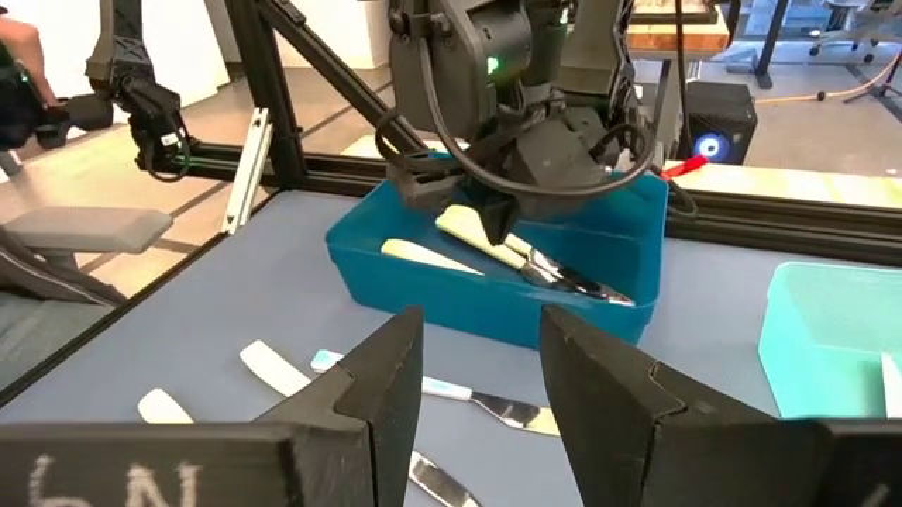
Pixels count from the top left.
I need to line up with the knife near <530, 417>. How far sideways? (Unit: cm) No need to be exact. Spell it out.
four centimetres to the right

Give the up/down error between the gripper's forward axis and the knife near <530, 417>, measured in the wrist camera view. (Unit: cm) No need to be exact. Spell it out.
fifteen centimetres down

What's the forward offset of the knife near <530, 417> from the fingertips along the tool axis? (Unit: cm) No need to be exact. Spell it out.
fifteen centimetres

